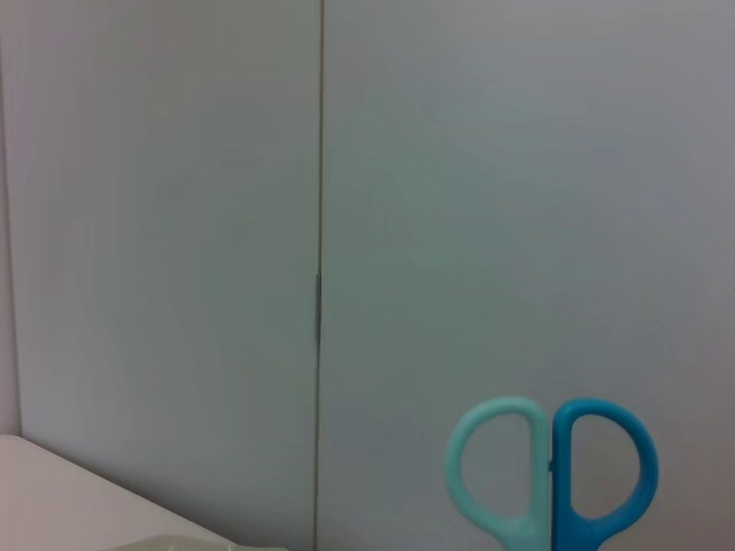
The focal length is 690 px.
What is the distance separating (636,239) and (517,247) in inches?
2.50

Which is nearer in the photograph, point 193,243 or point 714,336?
point 714,336

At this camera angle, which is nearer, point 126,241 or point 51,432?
point 126,241

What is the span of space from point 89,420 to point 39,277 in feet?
0.48

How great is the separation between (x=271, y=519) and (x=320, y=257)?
8.07 inches

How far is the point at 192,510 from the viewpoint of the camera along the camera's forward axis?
0.58 metres

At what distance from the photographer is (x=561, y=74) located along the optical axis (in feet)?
1.18

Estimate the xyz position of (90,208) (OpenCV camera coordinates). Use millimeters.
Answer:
(-249, -60, 613)

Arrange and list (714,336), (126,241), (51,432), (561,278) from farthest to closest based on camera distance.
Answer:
(51,432)
(126,241)
(561,278)
(714,336)

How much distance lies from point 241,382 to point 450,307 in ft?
0.64

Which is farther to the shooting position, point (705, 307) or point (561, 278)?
point (561, 278)

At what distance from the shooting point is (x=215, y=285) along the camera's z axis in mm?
531

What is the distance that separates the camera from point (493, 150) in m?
0.39

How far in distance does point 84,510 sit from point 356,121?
0.38 m

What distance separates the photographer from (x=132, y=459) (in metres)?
0.62

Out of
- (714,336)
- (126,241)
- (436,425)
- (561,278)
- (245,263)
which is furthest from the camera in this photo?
(126,241)

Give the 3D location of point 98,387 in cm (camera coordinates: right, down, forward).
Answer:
(-25.2, 10.1, 63.8)

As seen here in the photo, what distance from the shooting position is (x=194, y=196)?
533 millimetres

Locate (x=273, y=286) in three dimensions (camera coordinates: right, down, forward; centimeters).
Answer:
(-7.3, 0.7, 49.6)

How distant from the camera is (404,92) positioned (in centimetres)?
41.6

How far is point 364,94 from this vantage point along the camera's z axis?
0.43 metres

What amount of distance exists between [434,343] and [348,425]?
9.3cm

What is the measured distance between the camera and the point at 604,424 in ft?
1.17
